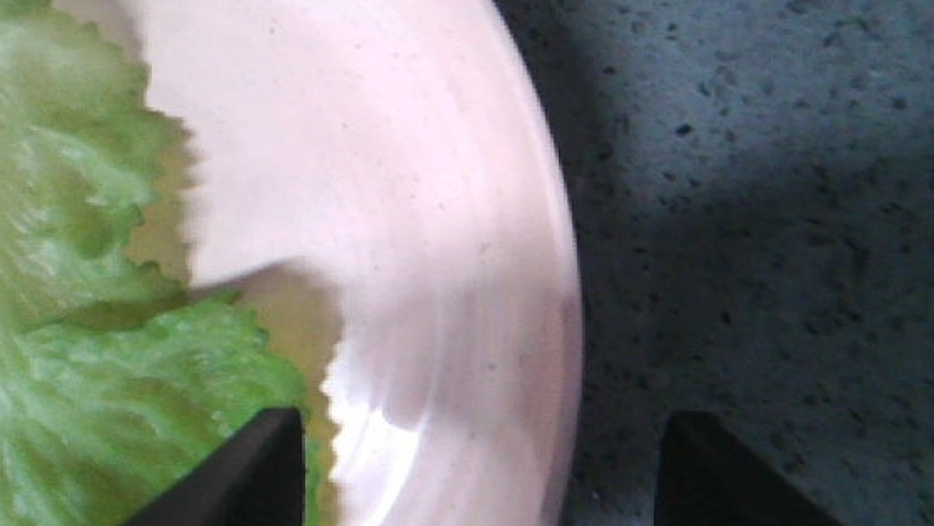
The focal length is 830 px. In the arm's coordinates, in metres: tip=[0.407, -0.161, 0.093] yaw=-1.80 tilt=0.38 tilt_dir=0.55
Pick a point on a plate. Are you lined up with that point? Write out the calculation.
Plate: pixel (371, 182)
Going straight down, the gripper lands at: (514, 436)
Gap right in the image ≈ -0.031 m
Gap up in the image ≈ 0.041 m
Image right, in the arm's axes = (cos(yaw), sin(yaw)) = (cos(-1.80), sin(-1.80)) = (-0.227, -0.974)
Image up, in the arm's axes = (-sin(yaw), cos(yaw)) = (0.974, -0.227)
Move = gap right × image right + gap up × image up = -0.031 × (-0.227, -0.974) + 0.041 × (0.974, -0.227) = (0.047, 0.021) m
Target = tip + move = (0.407, -0.161) + (0.047, 0.021) = (0.454, -0.140) m
Length of the move = √(0.047² + 0.021²) = 0.051 m
Lined up (within 0.02 m)? 0.051 ≥ 0.02, so no
